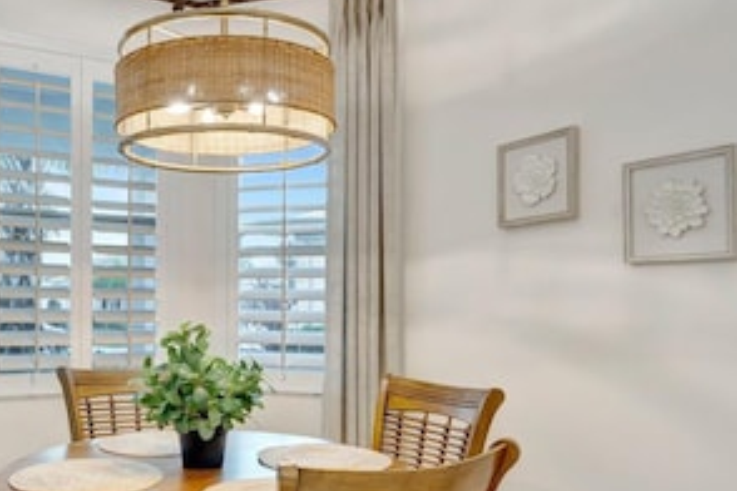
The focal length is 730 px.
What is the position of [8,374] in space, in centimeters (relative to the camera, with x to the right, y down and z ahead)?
(-164, 59, 306)

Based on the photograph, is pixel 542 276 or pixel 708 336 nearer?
pixel 708 336

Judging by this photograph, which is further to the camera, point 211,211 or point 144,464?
point 211,211

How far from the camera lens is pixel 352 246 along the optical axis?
339 centimetres

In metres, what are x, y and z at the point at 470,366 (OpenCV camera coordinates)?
(0.39, 0.51, 3.10)

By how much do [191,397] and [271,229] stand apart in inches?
72.4

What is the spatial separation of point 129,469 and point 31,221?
170 cm

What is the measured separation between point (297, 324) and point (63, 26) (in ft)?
5.98

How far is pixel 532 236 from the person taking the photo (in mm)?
2892

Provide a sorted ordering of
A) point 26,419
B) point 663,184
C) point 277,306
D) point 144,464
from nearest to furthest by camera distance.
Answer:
point 144,464 < point 663,184 < point 26,419 < point 277,306

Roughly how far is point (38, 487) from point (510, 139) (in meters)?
2.13

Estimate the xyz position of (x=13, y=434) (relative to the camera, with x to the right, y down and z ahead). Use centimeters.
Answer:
(-162, 86, 304)

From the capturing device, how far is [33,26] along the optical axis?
3.29 m

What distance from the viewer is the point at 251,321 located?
370 centimetres

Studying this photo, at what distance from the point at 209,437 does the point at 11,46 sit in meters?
2.24

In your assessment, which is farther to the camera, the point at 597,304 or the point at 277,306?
the point at 277,306

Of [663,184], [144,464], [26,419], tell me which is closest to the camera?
[144,464]

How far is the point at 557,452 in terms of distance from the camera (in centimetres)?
273

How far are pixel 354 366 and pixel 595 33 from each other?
1593 mm

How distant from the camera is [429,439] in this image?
2.44 meters

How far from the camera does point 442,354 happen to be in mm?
3220

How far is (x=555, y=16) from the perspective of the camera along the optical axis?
288 cm

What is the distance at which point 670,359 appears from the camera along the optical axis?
7.96 feet
